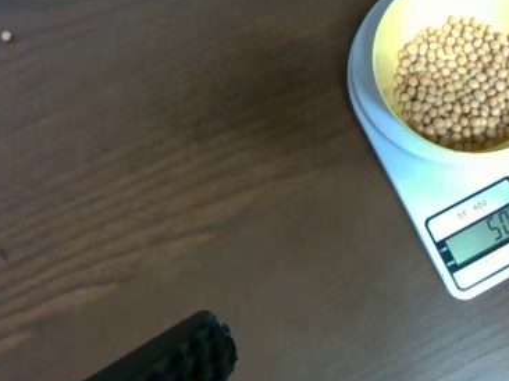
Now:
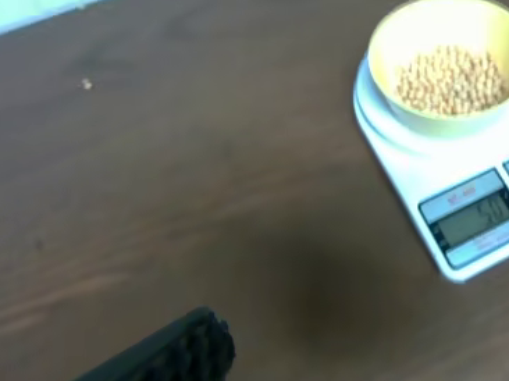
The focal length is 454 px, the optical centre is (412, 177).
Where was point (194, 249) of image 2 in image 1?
[181, 258]
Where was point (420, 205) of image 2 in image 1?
[428, 220]
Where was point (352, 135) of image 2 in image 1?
[345, 117]
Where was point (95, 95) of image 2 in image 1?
[19, 51]
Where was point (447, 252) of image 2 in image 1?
[454, 272]
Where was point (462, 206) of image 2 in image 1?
[472, 221]
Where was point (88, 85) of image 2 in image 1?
[8, 36]
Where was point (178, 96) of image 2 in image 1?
[130, 57]
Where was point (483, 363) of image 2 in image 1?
[485, 376]
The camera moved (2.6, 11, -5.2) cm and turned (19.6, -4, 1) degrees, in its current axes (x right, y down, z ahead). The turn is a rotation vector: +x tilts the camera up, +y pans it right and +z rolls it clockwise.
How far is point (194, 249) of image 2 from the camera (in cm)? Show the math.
In image 1: (181, 258)
Lens distortion: small
Corrected for the turn = (181, 258) rotated by (-19.6, 4, -1) degrees = (196, 434)
Disparity in y = 434 - 249 = 185 px
Pixels from centre = 434 - 177 = 257 px
Depth = (focal length · move down - pixels from centre · move ahead) / disparity = (454 · 11 - 257 · (-5.2)) / 185 = (4994 - (-1336.4)) / 185 = 6330.4 / 185 = 34.2 cm
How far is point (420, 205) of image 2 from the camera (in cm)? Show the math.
In image 1: (428, 220)
Lens distortion: small
Corrected for the turn = (428, 220) rotated by (-19.6, 4, -1) degrees = (466, 389)
Disparity in y = 389 - 205 = 184 px
Pixels from centre = 389 - 177 = 212 px
Depth = (focal length · move down - pixels from centre · move ahead) / disparity = (454 · 11 - 212 · (-5.2)) / 184 = (4994 - (-1102.4)) / 184 = 6096.4 / 184 = 33.1 cm
